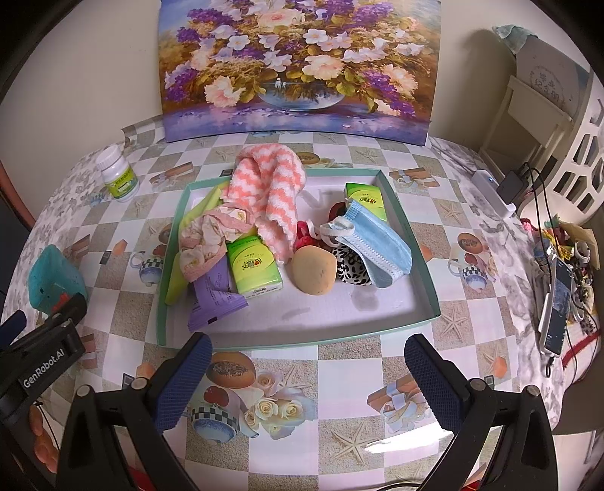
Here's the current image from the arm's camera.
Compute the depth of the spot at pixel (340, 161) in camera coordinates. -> 14.5 in, roughly.
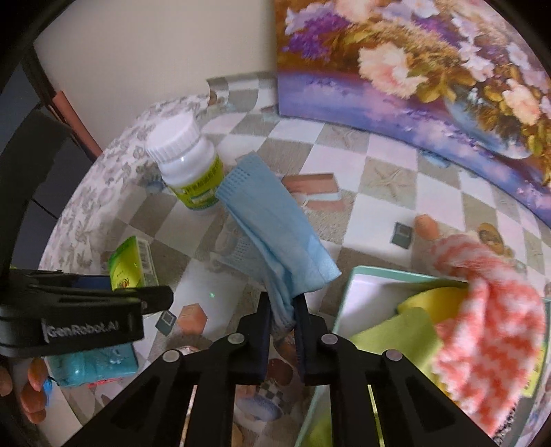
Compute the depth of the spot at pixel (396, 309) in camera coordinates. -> 5.8 in, roughly.
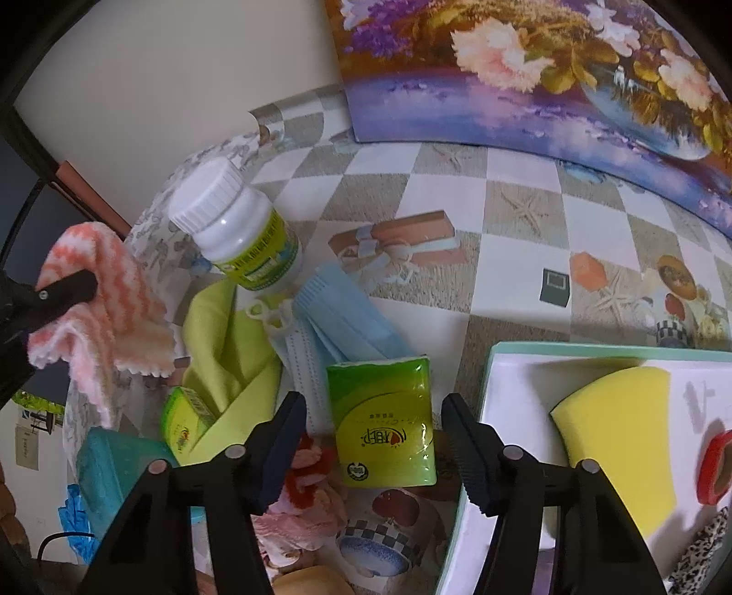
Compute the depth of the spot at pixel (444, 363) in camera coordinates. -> 6.1 in, roughly.
